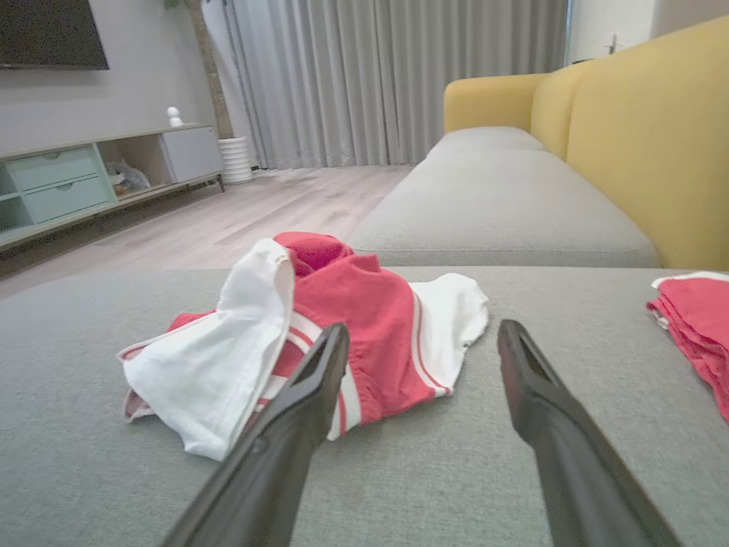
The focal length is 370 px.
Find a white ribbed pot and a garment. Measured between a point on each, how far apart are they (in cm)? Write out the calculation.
White ribbed pot: pixel (237, 175), depth ≈ 310.3 cm
Garment: pixel (206, 373), depth ≈ 22.1 cm
Difference across the image ≈ 177.8 cm
Depth difference = 310.3 - 22.1 = 288.2 cm
Straight-line distance = sqrt(difference across the image^2 + depth difference^2) = sqrt(177.8^2 + 288.2^2) = 338.6 cm
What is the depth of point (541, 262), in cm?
60.5
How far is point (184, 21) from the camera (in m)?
2.775
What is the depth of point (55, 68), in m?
1.872
